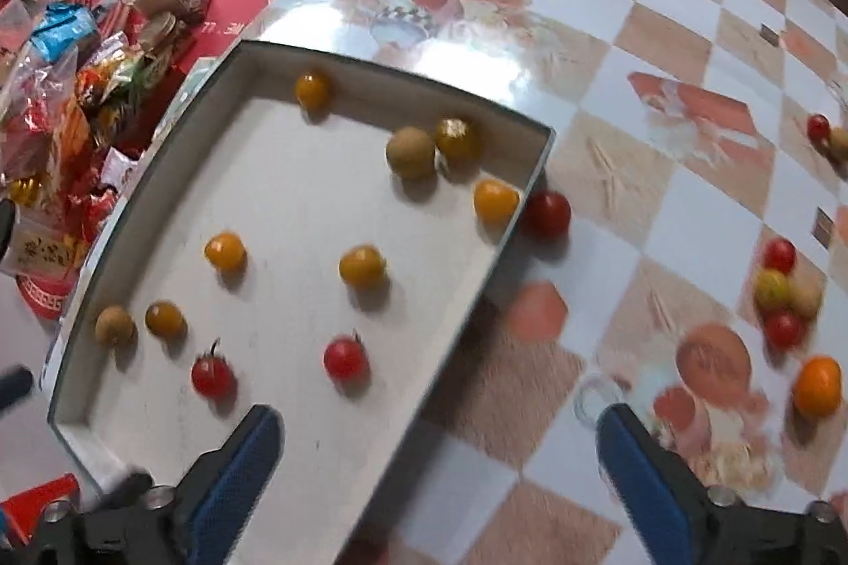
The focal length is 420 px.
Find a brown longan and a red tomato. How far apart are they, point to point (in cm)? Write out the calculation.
Brown longan: pixel (410, 152), depth ≈ 19.9 cm
Red tomato: pixel (548, 213), depth ≈ 19.0 cm
Gap across the image ≈ 7.3 cm
Depth gap = 19.9 − 19.0 = 0.9 cm
Straight-line distance = √(gap across the image² + depth gap²) = √(7.3² + 0.9²) = 7.4 cm
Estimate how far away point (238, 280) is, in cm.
21.3
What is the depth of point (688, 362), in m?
0.187
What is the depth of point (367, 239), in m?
0.211
